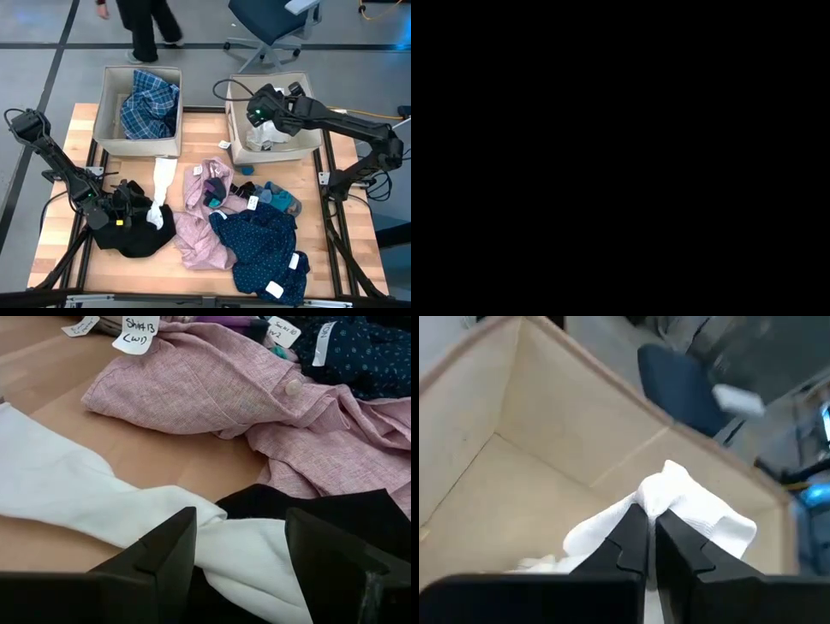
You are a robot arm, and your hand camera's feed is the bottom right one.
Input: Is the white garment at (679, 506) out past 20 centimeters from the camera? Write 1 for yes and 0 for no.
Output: 0
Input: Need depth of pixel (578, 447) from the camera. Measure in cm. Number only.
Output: 31.8
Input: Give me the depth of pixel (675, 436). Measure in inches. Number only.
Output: 10.0
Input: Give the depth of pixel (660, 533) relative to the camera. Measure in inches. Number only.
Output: 3.2
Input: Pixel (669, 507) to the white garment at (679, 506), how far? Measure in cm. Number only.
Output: 0.6
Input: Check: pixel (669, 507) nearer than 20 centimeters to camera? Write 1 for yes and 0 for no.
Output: 1
